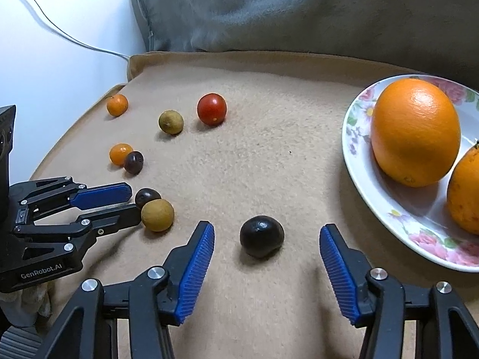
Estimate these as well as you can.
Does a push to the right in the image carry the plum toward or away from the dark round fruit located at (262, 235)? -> toward
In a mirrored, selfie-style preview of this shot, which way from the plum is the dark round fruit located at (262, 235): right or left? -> left
